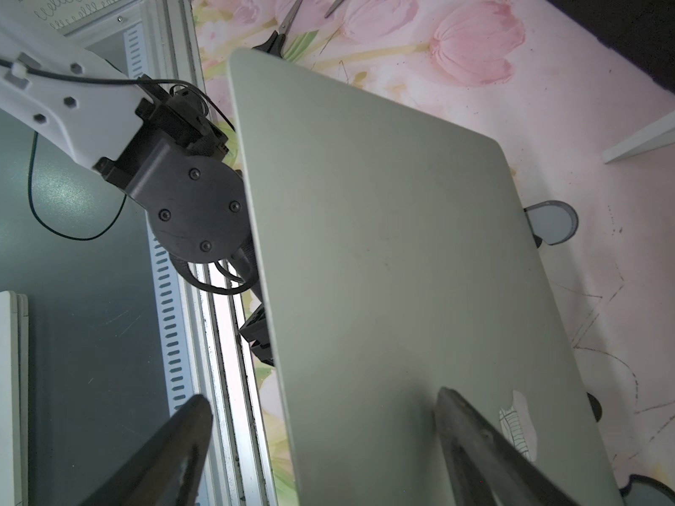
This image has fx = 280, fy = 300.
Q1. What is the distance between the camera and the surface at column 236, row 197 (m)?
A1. About 0.163 m.

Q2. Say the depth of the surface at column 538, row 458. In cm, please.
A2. Close to 14.2 cm.

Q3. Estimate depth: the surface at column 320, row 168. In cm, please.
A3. Looks like 10.8 cm.

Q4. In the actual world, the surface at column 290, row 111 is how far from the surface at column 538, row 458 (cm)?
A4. roughly 18.4 cm

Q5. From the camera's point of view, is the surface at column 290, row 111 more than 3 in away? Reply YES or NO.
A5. YES

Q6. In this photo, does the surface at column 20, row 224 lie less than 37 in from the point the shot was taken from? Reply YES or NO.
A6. YES

